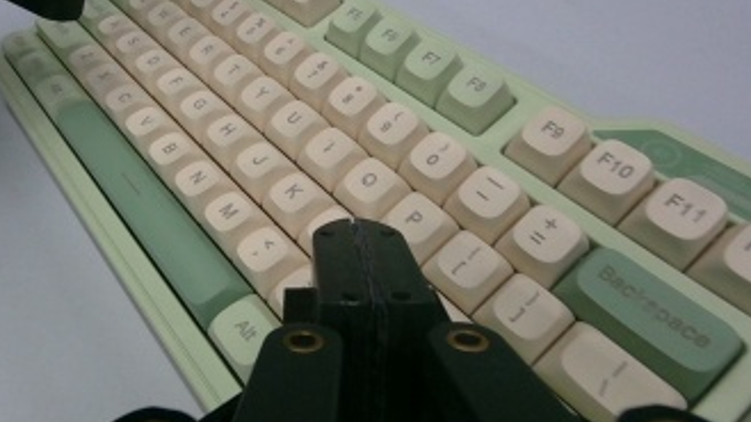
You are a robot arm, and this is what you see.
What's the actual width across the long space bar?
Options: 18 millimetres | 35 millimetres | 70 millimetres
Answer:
18 millimetres
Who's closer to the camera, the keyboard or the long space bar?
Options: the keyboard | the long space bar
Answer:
the long space bar
